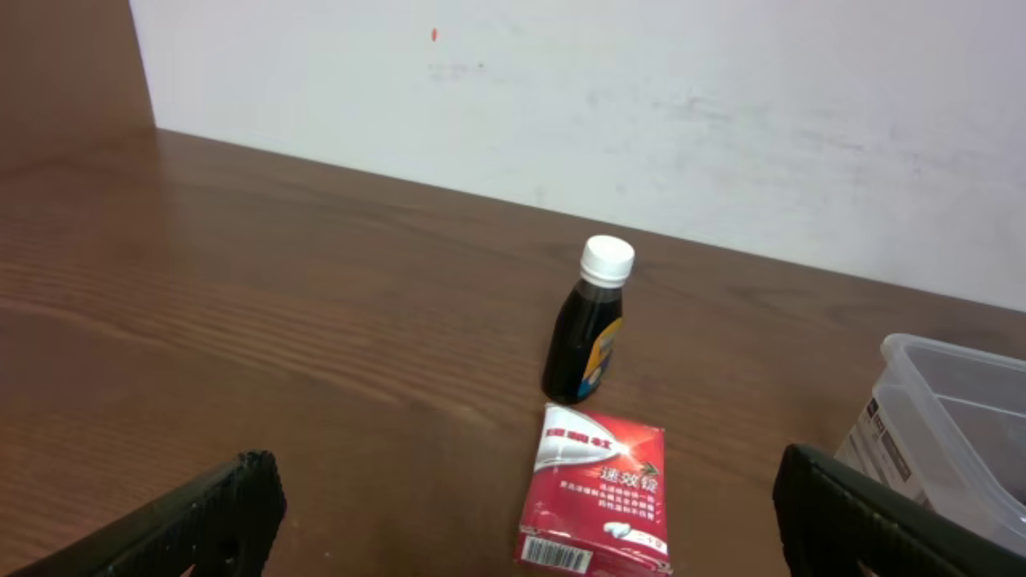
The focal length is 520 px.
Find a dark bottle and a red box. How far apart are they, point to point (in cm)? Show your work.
Dark bottle: pixel (589, 321), depth ≈ 32.0 cm
Red box: pixel (593, 521), depth ≈ 23.8 cm
Offset in the image plane ≈ 8.8 cm
Depth offset = 32.0 − 23.8 = 8.2 cm
Straight-line distance = √(offset in the image plane² + depth offset²) = √(8.8² + 8.2²) = 12.0 cm
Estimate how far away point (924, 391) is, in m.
0.261
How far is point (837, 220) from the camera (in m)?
0.557
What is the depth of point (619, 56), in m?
0.509
